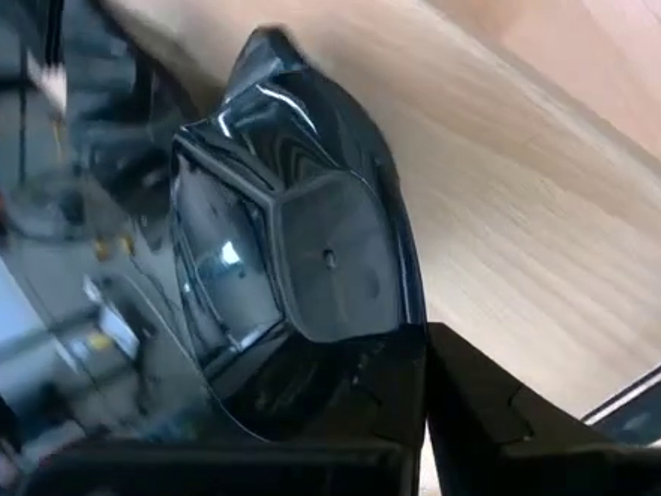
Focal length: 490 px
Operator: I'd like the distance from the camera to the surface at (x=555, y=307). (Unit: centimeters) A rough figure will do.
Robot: The depth is 15 cm.
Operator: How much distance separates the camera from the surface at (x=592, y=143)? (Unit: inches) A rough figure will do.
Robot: About 5 in.
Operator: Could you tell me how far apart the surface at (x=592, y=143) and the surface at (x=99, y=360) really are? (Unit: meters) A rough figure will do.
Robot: That's roughly 3.68 m.
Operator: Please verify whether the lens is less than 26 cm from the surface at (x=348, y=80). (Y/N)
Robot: Y
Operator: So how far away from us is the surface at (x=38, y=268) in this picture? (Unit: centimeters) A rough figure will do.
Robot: Around 431 cm.
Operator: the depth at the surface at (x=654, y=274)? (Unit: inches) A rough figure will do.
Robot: Maybe 5 in.
